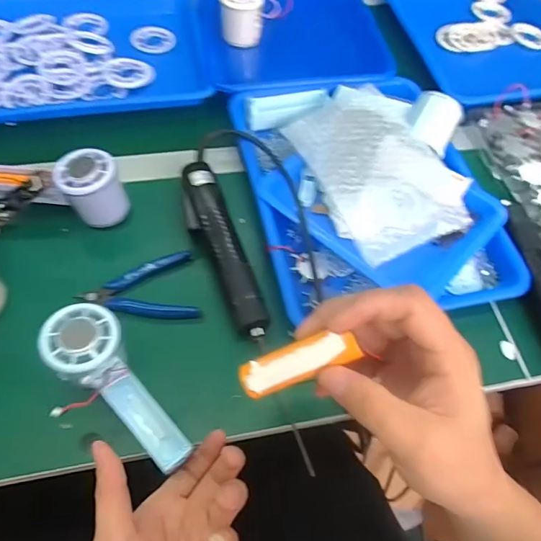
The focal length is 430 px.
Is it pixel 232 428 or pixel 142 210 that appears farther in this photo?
pixel 142 210

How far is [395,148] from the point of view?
0.479m

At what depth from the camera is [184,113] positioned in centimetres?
61.8

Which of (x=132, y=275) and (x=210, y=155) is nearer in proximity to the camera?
(x=132, y=275)

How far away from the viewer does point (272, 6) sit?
0.609 m

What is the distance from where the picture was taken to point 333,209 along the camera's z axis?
17.91 inches

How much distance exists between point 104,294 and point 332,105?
331 mm

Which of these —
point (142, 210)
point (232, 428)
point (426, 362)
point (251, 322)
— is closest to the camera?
point (426, 362)

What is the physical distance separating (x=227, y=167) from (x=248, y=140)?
41mm

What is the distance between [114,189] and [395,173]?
11.47 inches

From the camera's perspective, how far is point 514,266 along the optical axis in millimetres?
446

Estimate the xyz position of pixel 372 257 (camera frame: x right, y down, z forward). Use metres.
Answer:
(0.101, -0.012, 0.426)

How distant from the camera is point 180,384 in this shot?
0.431 m

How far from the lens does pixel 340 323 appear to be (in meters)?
0.237

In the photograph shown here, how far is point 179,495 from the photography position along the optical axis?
1.050ft

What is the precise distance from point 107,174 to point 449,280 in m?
0.356

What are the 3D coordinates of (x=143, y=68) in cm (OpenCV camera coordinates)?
(-16.9, -26.8, 59.0)

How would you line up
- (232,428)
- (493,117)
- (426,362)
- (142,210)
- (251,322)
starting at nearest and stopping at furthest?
(426,362)
(251,322)
(232,428)
(142,210)
(493,117)

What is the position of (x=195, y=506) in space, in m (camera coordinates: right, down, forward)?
(-0.057, 0.179, 0.318)

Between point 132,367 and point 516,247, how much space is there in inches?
16.41

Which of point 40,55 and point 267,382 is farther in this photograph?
point 40,55

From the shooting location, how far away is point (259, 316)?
395 millimetres
